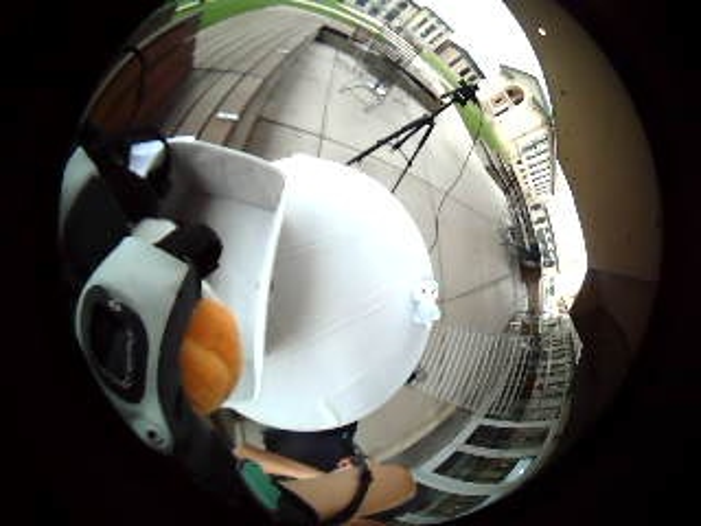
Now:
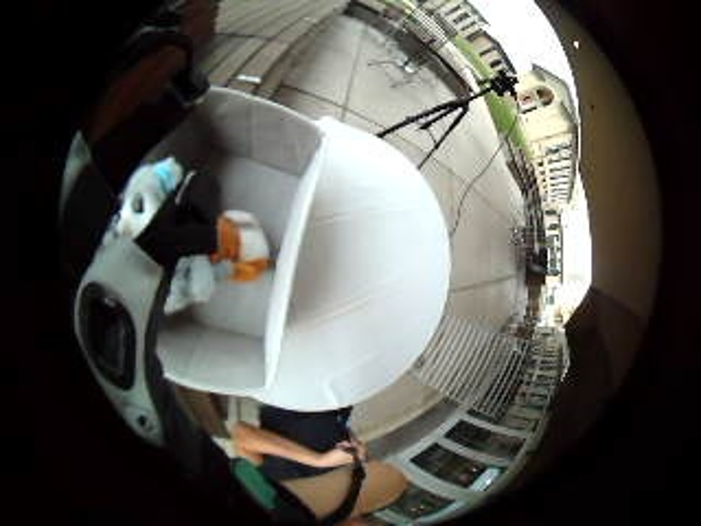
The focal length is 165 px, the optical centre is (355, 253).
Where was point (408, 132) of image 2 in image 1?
[383, 152]
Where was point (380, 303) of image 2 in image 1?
[364, 321]
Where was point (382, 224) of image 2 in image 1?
[357, 246]
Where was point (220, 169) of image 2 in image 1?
[204, 210]
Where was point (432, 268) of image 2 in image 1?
[414, 281]
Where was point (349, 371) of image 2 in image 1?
[343, 390]
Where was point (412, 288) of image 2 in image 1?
[396, 302]
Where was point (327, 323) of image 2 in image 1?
[314, 344]
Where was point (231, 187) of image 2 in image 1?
[215, 225]
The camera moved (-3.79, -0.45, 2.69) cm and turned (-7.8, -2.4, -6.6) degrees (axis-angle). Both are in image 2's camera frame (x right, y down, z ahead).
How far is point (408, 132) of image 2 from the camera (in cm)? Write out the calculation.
In image 1: (383, 152)
Lens distortion: too large to triangulate
Depth by eye ≈ 149.0 cm
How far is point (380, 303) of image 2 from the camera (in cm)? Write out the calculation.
In image 1: (364, 321)
Lens distortion: small
Corrected for the turn = (364, 321) rotated by (7.8, 2.4, 6.6) degrees = (364, 297)
Shift in x = 364 − 380 = -16 px
Pixels from centre = 364 − 355 = 9 px
Depth = (focal length × move right − pixels from centre × move ahead) / shift = (165 × (-3.79) − 9 × 2.69) / (-16) = (-625.35 − 24.21) / (-16) = -649.56 / (-16) = 40.6 cm
